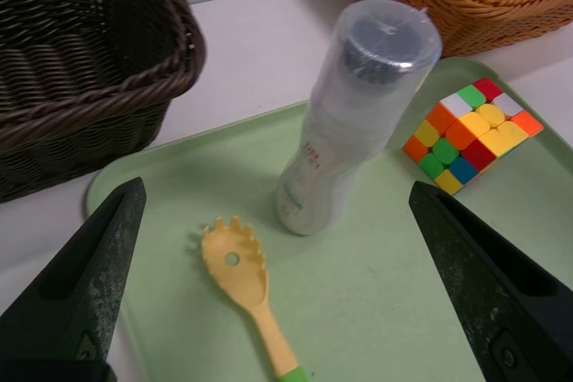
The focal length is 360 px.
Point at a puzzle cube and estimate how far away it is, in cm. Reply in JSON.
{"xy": [476, 125], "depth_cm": 24.3}
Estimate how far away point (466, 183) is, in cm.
26.1
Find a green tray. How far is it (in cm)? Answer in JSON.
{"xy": [361, 305], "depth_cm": 23.4}
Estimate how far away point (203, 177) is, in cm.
26.7
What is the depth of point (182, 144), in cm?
27.0
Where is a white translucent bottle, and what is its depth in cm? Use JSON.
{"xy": [383, 56], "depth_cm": 12.1}
